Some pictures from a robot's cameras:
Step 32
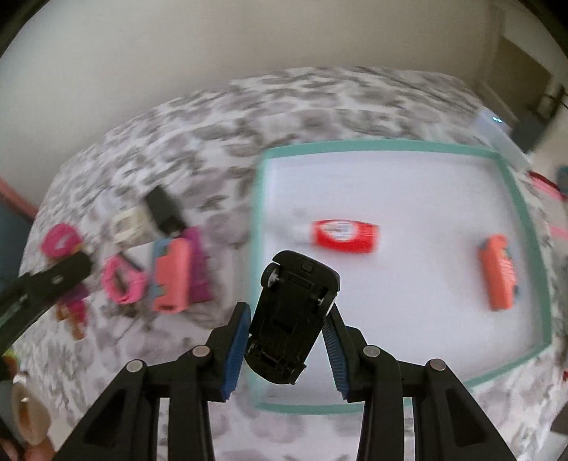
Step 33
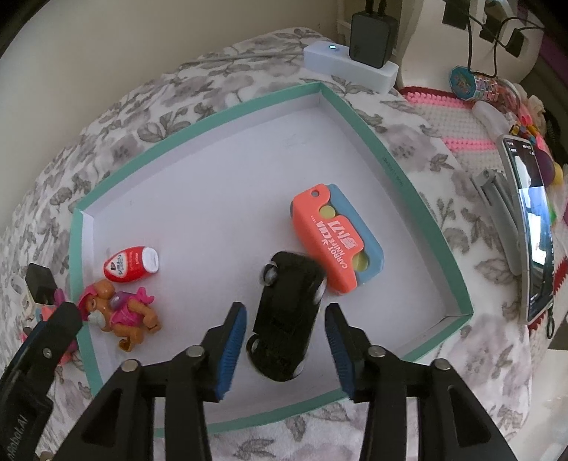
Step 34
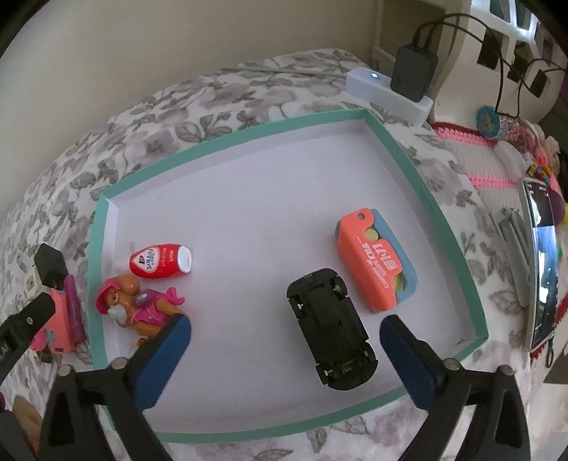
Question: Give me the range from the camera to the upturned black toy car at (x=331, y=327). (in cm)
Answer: ~11.8 cm

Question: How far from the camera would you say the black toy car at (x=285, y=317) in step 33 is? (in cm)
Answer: ~11.2 cm

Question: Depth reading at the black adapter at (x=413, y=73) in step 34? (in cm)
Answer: ~18.0 cm

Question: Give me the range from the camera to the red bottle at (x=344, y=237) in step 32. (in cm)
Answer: ~17.6 cm

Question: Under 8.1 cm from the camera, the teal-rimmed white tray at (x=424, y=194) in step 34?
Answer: No

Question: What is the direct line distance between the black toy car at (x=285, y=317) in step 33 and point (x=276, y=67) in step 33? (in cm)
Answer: ~30.0 cm

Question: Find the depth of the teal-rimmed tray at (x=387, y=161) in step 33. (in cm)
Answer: ~15.1 cm

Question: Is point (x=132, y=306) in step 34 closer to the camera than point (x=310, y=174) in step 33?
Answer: Yes

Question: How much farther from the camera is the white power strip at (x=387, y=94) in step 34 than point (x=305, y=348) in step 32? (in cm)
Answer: 12.9 cm

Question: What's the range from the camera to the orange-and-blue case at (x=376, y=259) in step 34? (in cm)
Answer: ~13.6 cm

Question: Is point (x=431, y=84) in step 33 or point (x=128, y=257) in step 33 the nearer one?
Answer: Point (x=128, y=257) in step 33

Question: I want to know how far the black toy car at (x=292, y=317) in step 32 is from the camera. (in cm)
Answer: ~10.0 cm

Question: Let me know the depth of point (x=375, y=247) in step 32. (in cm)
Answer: ~18.7 cm

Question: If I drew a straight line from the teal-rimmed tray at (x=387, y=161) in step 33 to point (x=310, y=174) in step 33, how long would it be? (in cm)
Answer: ~6.2 cm

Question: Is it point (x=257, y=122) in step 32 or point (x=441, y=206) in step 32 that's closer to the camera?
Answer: Point (x=441, y=206) in step 32

